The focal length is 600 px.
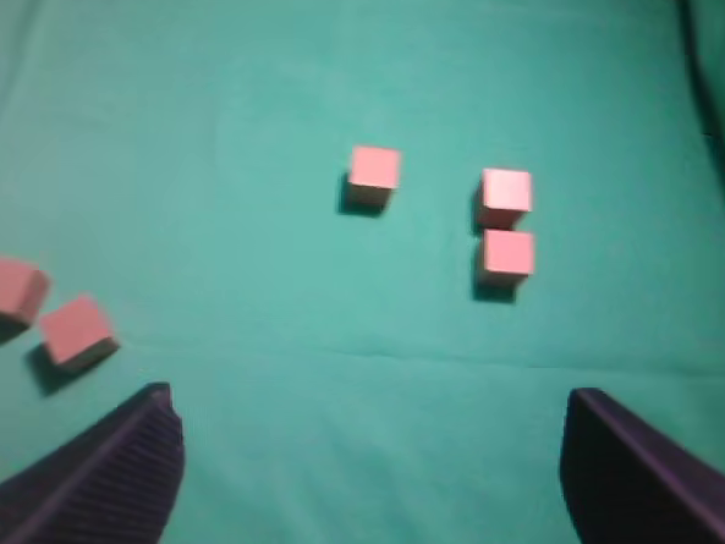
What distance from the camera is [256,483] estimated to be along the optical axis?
1.172 feet

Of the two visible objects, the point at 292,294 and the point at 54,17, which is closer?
the point at 292,294

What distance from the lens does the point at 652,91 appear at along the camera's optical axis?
1.559 feet

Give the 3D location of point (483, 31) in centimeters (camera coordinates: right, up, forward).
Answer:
(9.9, 19.7, 48.4)

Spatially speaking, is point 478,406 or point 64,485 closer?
point 64,485

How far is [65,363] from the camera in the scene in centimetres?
34.5

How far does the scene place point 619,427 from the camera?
0.10 metres

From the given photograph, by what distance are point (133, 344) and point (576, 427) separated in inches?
12.59

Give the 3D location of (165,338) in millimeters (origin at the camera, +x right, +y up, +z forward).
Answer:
(-122, -41, 378)

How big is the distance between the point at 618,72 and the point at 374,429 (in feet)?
1.12

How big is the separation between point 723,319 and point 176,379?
0.37m

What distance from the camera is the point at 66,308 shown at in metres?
0.35

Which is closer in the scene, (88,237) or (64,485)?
(64,485)

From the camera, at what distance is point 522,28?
0.49 meters

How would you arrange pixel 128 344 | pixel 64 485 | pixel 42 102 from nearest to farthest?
pixel 64 485 < pixel 128 344 < pixel 42 102

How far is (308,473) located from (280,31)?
0.33m

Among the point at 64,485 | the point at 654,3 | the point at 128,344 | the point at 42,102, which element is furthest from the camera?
the point at 654,3

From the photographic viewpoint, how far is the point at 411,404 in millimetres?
378

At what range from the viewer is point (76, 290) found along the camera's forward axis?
1.256 ft

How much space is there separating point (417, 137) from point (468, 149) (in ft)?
0.13

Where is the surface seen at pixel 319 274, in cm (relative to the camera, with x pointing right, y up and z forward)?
(-2.8, -0.2, 40.0)

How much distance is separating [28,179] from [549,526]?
0.40 m

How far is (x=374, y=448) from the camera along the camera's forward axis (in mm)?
368
